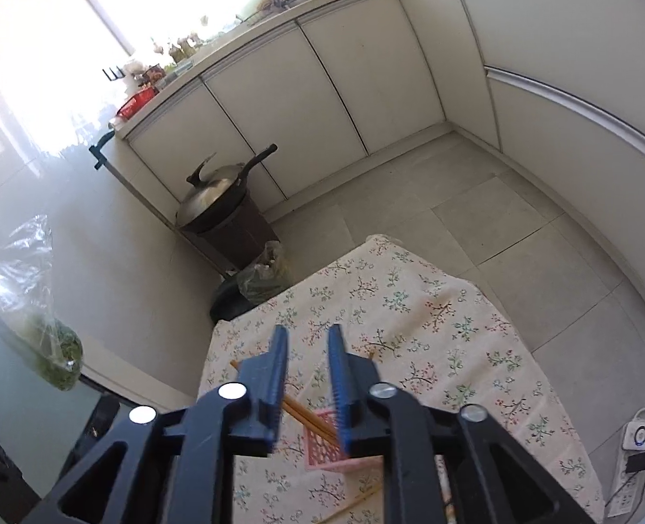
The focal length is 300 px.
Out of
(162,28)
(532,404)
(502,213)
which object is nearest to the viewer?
(532,404)

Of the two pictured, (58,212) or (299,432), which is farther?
(58,212)

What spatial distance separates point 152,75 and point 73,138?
2.705 feet

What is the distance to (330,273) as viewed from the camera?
607mm

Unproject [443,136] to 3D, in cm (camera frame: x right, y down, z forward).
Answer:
(57.6, -58.8, 122.5)

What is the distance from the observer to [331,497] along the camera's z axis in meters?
0.327

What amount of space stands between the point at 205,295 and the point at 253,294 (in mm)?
287

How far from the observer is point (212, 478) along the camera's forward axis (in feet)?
0.156

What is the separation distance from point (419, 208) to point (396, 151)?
38.3 cm

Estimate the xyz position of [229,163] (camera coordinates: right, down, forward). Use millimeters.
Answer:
(-376, -406, 1122)

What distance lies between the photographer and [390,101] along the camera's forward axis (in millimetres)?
1071

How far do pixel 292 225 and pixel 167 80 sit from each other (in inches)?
42.33

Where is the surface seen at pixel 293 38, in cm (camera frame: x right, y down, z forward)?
(-9.3, -80.5, 83.8)

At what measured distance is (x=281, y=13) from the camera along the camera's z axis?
0.763m

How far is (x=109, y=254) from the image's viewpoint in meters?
0.693

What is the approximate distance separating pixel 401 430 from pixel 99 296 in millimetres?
804

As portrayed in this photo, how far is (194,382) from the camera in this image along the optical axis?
809 mm

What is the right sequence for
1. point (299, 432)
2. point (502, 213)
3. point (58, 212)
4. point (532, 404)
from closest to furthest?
1. point (532, 404)
2. point (299, 432)
3. point (58, 212)
4. point (502, 213)

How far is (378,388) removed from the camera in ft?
0.262

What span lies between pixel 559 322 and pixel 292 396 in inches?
25.23

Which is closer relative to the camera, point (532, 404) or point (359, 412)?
point (359, 412)

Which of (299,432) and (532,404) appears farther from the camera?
(299,432)

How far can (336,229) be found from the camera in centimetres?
115.7
